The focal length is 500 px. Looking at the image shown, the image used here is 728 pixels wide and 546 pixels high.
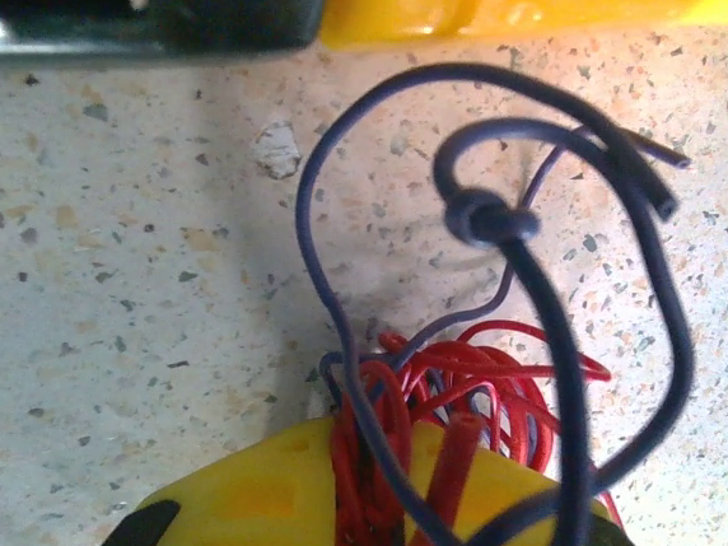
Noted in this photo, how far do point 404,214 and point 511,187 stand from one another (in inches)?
0.94

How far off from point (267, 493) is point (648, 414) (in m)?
0.116

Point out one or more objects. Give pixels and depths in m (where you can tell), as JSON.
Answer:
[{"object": "orange bin", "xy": [530, 3]}, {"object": "dark blue cable", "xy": [564, 346]}, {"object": "small knot", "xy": [481, 217]}, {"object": "black bin", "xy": [210, 3]}, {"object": "table", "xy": [108, 283], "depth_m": 0.074}]

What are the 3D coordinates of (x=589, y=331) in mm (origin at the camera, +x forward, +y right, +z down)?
(119, 54, 14)

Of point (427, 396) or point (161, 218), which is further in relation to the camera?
point (427, 396)

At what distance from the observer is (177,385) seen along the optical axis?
0.083 meters

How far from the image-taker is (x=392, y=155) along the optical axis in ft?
0.282

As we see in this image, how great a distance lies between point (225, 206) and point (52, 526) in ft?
0.197

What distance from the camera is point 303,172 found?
7.9 centimetres

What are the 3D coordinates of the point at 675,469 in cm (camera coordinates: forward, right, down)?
(15.2, 9.6, 6.1)

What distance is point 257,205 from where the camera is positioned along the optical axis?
0.260 ft

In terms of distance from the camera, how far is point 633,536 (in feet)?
0.505

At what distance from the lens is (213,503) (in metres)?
0.065

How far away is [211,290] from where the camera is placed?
80 millimetres

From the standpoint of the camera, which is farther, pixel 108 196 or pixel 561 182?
pixel 561 182

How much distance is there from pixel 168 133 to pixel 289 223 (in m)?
0.023

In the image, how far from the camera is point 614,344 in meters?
0.124

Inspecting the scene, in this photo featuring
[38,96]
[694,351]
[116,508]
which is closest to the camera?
[38,96]
